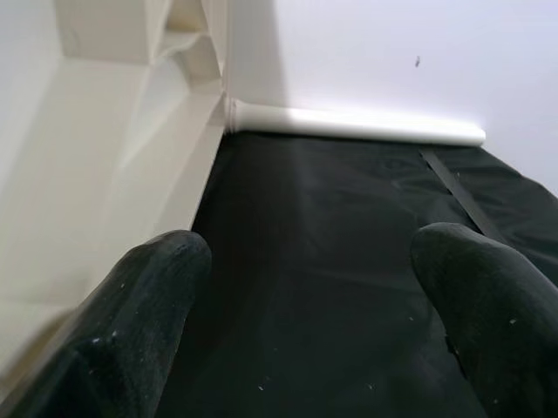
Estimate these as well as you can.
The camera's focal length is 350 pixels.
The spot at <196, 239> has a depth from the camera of 0.095 m.
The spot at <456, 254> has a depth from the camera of 0.080 m.
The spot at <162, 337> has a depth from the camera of 0.073 m.
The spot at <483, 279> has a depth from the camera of 0.070 m.
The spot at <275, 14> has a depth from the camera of 0.490 m.
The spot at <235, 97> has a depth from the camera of 0.544 m.
